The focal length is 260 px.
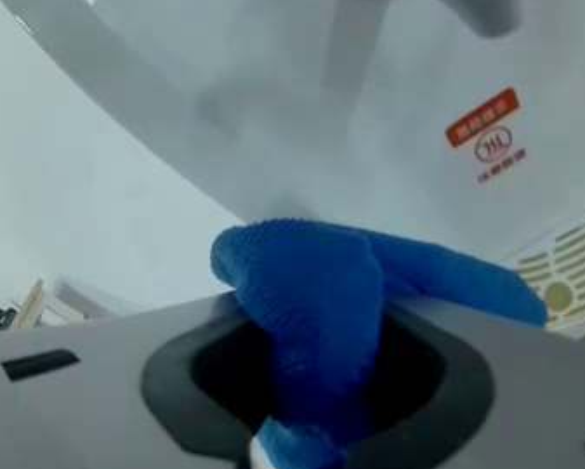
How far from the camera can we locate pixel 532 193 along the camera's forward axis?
0.401 feet

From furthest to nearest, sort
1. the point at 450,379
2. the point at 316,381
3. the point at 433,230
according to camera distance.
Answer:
1. the point at 433,230
2. the point at 316,381
3. the point at 450,379

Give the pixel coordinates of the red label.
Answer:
(488, 138)

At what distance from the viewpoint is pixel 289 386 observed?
8.0cm

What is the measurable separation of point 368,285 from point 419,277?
0.086 ft

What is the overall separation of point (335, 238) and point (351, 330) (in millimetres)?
28

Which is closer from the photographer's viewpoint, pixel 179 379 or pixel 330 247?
pixel 179 379

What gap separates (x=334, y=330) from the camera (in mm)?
76

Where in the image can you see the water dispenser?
(285, 30)

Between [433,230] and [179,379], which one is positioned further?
[433,230]

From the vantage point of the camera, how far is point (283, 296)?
0.08 meters

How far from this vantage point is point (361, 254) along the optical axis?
82 mm

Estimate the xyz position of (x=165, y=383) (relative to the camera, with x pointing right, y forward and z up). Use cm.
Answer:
(-2.9, 5.8, -3.5)

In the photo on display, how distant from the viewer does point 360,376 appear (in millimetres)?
77

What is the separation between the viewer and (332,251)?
0.08 metres

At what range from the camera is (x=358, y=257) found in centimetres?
8.1

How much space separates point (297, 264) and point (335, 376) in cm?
3.4

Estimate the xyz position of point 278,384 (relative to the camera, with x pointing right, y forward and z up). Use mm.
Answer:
(-5, 82, -47)

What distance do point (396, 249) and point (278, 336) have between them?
51 millimetres
